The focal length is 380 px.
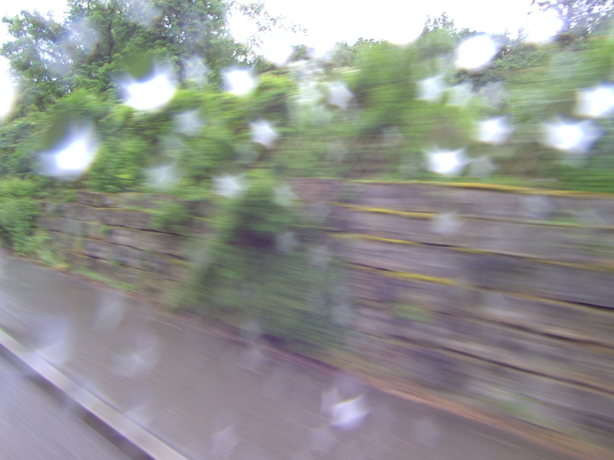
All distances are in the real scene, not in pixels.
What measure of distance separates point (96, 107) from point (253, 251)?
804 cm

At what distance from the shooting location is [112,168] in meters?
9.29

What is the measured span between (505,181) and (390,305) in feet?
6.14

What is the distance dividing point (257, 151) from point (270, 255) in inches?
85.6

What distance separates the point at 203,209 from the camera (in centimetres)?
654

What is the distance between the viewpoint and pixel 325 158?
19.6ft

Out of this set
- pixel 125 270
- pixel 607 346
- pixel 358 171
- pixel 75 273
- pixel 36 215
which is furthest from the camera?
pixel 36 215

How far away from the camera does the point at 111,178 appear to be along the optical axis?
376 inches

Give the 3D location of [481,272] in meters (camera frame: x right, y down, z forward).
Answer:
(1.78, 0.42, 3.74)

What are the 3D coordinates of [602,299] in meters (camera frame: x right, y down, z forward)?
(2.63, 0.60, 3.18)

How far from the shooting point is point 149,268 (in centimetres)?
696

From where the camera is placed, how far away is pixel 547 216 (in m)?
3.63

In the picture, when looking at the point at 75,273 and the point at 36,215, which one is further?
the point at 36,215

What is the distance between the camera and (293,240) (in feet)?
16.8

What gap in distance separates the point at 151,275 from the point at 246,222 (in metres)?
2.70

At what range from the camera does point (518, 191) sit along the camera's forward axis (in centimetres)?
382

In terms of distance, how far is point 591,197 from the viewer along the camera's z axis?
3.73 metres

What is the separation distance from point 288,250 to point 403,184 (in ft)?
5.68

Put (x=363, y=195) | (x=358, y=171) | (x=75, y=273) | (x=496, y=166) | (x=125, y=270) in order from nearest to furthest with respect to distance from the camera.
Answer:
(x=496, y=166)
(x=363, y=195)
(x=358, y=171)
(x=125, y=270)
(x=75, y=273)

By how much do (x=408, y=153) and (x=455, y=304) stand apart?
2.13 m

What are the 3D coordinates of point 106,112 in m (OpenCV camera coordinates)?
(-5.39, -3.04, 10.72)

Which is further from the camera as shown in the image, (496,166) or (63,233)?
(63,233)

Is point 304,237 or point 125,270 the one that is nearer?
point 304,237
